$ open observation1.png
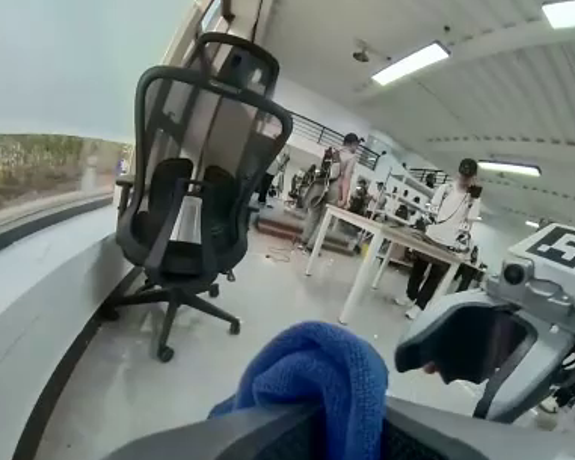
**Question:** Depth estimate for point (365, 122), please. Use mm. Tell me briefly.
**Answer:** Point (365, 122) appears at a camera distance of 4558 mm.

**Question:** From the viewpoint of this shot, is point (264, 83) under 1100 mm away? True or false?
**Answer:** True

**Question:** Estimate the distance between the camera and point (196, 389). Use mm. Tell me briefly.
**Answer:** Point (196, 389) lies at roughly 713 mm from the camera.

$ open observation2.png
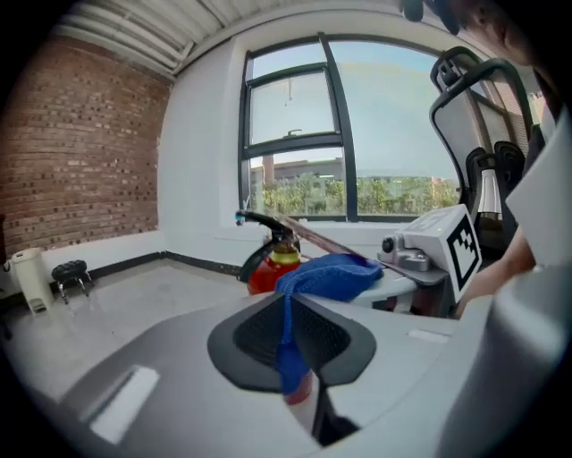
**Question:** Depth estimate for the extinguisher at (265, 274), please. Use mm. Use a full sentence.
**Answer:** The extinguisher at (265, 274) has a depth from the camera of 179 mm.

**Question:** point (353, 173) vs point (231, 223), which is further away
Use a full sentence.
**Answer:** As for point (353, 173) and point (231, 223), the farther away is point (231, 223).

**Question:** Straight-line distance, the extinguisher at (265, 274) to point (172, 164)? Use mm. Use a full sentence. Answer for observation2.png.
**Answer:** The distance from the extinguisher at (265, 274) to point (172, 164) is 1643 mm.

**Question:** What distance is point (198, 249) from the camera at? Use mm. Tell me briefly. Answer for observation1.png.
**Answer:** The scene depth at point (198, 249) is 827 mm.

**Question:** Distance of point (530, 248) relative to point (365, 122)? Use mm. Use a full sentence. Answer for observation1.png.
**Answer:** In the real scene, point (365, 122) and point (530, 248) are separated by 5175 mm, point to point.

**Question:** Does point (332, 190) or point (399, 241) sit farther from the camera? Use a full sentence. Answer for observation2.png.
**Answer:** As for point (332, 190) and point (399, 241), the farther away is point (332, 190).

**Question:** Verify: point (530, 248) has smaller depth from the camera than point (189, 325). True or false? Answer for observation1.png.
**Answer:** True

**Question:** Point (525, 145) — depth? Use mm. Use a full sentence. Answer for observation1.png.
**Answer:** Seen from the camera, point (525, 145) lies at a depth of 2265 mm.

